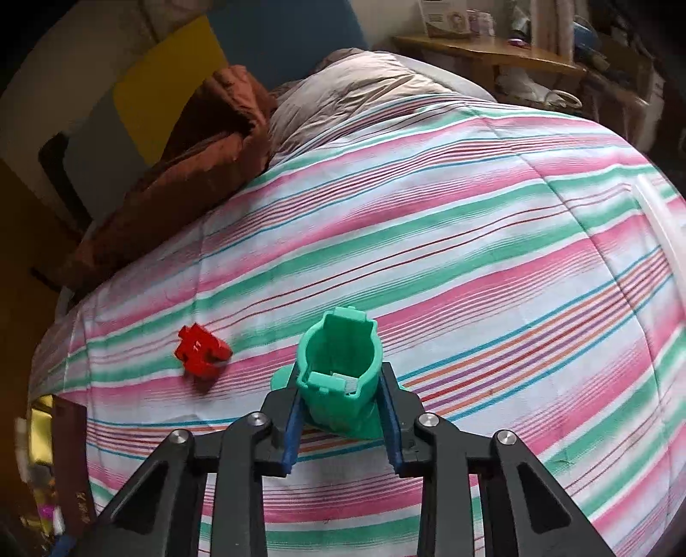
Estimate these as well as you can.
**Camera-to-spot at (x=255, y=492) range?
1) 0.050 meters
2) 0.025 meters**
1

**How do the spot at (x=396, y=312) and the spot at (x=507, y=151) compare, which is closer to the camera?
1) the spot at (x=396, y=312)
2) the spot at (x=507, y=151)**
1

**Give me the depth of the spot at (x=392, y=301).
1) 0.158 meters
2) 0.076 meters
3) 0.018 meters
4) 0.037 meters**
1

**How far do you reckon the spot at (x=307, y=262) is from the spot at (x=392, y=301)?
1) 0.070 meters
2) 0.116 meters**
1

**Depth reading at the spot at (x=307, y=262)?
1) 0.413 meters
2) 0.189 meters
3) 0.899 meters**
2

**how far the spot at (x=507, y=151) from the spot at (x=152, y=197)
1) 0.257 meters
2) 0.379 meters
3) 0.557 meters**
2

**Tell me whether the spot at (x=152, y=197) is closer to the camera than the spot at (x=257, y=380).
1) Yes
2) No**
2

